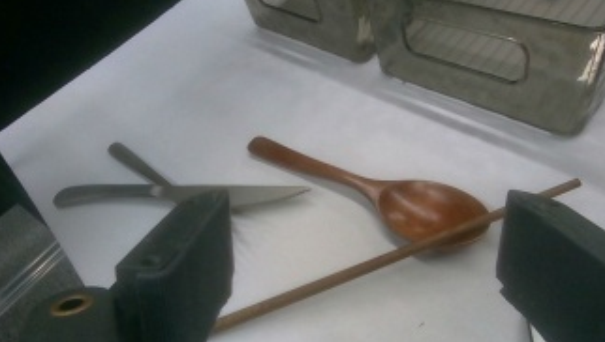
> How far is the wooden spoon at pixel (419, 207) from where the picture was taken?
22.1 cm.
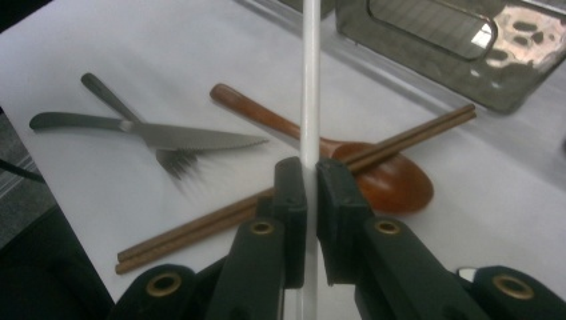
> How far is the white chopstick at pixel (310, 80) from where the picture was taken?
8.8 cm.
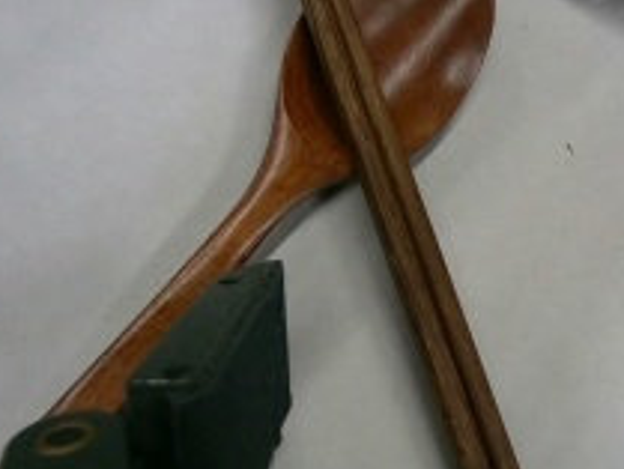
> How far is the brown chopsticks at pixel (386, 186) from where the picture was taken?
14.3 cm.
